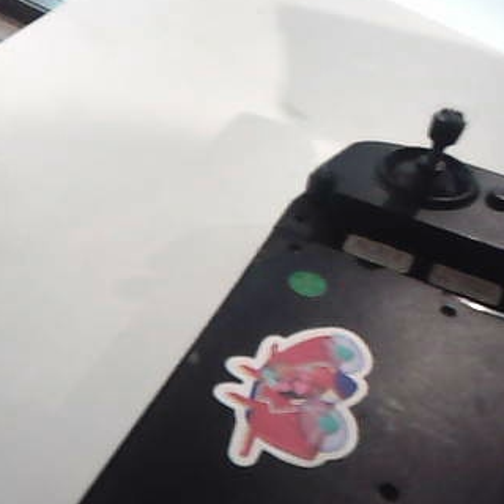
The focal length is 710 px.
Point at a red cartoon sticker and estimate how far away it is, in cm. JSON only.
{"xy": [296, 394], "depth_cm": 16.5}
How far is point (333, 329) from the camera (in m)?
0.182
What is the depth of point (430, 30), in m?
0.399
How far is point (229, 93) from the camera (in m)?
0.303
